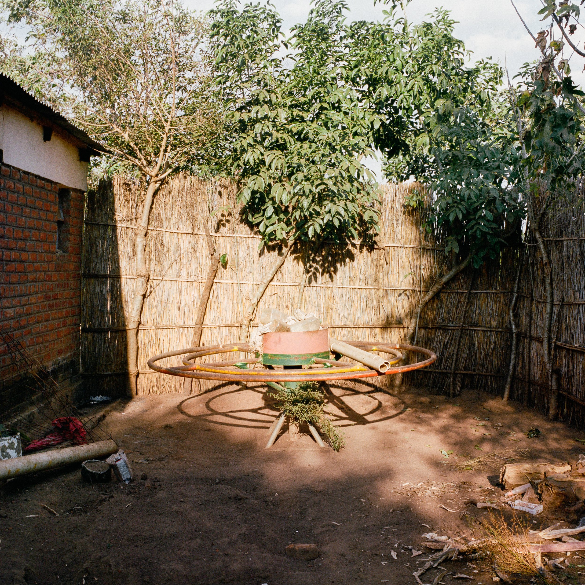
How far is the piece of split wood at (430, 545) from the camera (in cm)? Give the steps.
Edge pixels: (419, 544), (444, 546)
Actual size ≈ 14.8 cm
Apparent size = √((444 - 419)² + (546 - 544)²) = 25 px
Focal length ≈ 490 px
Depth = focal length × actual size / apparent size = 490 × 14.8 / 25 = 290.1 cm
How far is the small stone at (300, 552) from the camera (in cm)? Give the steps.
Edge pixels: (285, 550), (319, 553)
Actual size ≈ 20.3 cm
Apparent size = √((319 - 285)² + (553 - 550)²) = 34 px
Depth = focal length × actual size / apparent size = 490 × 20.3 / 34 = 292.6 cm
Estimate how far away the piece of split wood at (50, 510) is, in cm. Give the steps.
Edge pixels: (40, 503), (58, 515)
Actual size ≈ 13.0 cm
Apparent size = √((58 - 40)² + (515 - 503)²) = 22 px
Depth = focal length × actual size / apparent size = 490 × 13.0 / 22 = 289.5 cm
